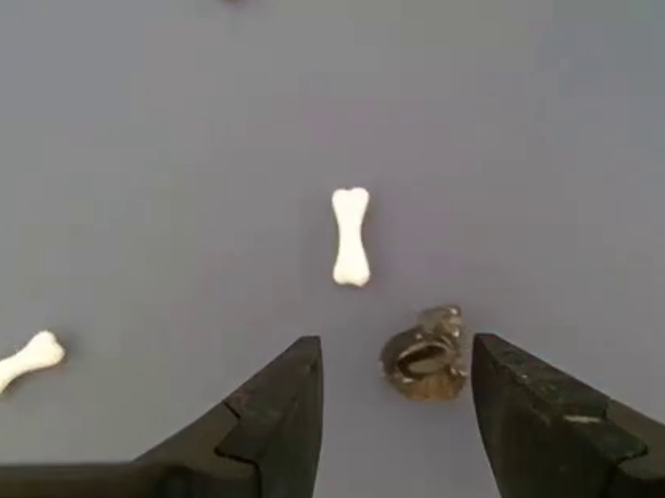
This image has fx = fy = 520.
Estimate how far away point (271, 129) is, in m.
0.139
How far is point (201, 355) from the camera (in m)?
0.137
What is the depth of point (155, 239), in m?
0.139
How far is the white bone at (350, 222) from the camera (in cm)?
13.5
